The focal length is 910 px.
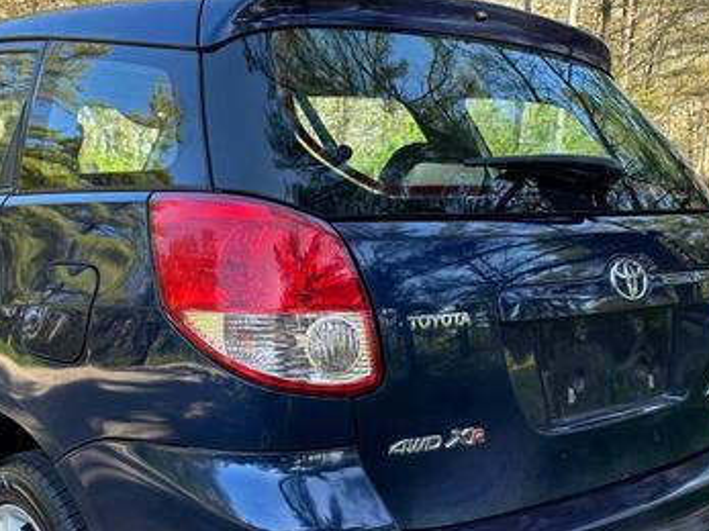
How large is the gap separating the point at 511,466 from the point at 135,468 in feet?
2.38

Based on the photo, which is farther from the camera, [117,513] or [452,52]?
[452,52]

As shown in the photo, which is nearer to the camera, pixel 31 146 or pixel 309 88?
pixel 309 88

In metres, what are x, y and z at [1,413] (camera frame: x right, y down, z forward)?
(-0.82, 0.34, 2.02)

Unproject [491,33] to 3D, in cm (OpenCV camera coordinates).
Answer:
(32, -54, 226)

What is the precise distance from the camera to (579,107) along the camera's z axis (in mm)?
2404

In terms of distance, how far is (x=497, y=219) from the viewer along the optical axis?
187 centimetres

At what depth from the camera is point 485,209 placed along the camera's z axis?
73.7 inches

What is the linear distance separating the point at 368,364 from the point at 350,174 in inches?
15.3

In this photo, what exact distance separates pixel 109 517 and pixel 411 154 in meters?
0.96

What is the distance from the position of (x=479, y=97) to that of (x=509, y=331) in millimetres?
675

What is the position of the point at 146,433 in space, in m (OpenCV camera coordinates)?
(-0.39, 0.31, 1.65)

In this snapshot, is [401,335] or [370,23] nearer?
[401,335]

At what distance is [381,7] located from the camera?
6.67 ft

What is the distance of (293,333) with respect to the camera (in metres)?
1.58

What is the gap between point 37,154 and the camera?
219cm

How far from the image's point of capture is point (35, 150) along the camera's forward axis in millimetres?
2206

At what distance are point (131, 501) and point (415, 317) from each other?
633mm

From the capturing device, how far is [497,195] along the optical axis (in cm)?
192

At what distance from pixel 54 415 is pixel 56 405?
2cm

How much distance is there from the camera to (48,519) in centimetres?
184
